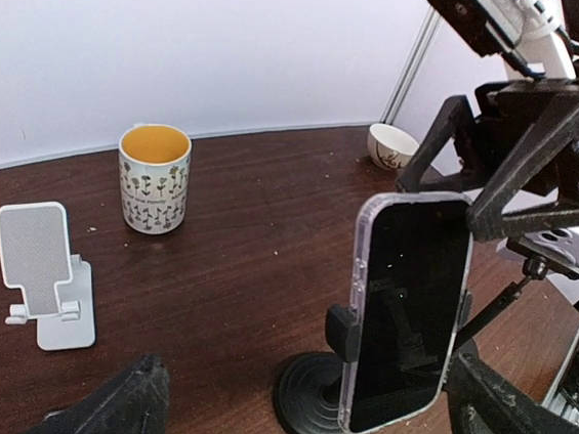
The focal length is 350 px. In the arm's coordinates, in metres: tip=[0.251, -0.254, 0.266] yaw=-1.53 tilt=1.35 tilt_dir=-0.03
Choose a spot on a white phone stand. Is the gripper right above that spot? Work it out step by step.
White phone stand: pixel (37, 263)
Where the gripper would land: below the picture
Offset right in the picture ≈ -0.191 m
Offset up in the picture ≈ 0.101 m
Picture right, in the arm's axes = (cos(yaw), sin(yaw)) = (cos(-1.53), sin(-1.53)) = (0.041, -0.999)
Picture up, in the arm's axes = (-sin(yaw), cos(yaw)) = (0.999, 0.041)
Move = offset right · picture right + offset up · picture up = -0.191 · (0.041, -0.999) + 0.101 · (0.999, 0.041) = (0.093, 0.195) m
Target = tip + move = (0.251, -0.254) + (0.093, 0.195) = (0.344, -0.059) m
Length of the move = √(0.093² + 0.195²) = 0.216 m
Lined up (within 0.02 m)? 0.216 ≥ 0.02, so no
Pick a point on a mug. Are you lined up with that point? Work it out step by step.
Mug: pixel (154, 150)
Where the gripper would land: below the picture
Offset right in the picture ≈ -0.160 m
Offset up in the picture ≈ 0.322 m
Picture right, in the arm's axes = (cos(yaw), sin(yaw)) = (cos(-1.53), sin(-1.53)) = (0.041, -0.999)
Picture up, in the arm's axes = (-sin(yaw), cos(yaw)) = (0.999, 0.041)
Move = offset right · picture right + offset up · picture up = -0.160 · (0.041, -0.999) + 0.322 · (0.999, 0.041) = (0.315, 0.173) m
Target = tip + move = (0.251, -0.254) + (0.315, 0.173) = (0.566, -0.081) m
Length of the move = √(0.315² + 0.173²) = 0.359 m
Lined up (within 0.02 m)? 0.359 ≥ 0.02, so no
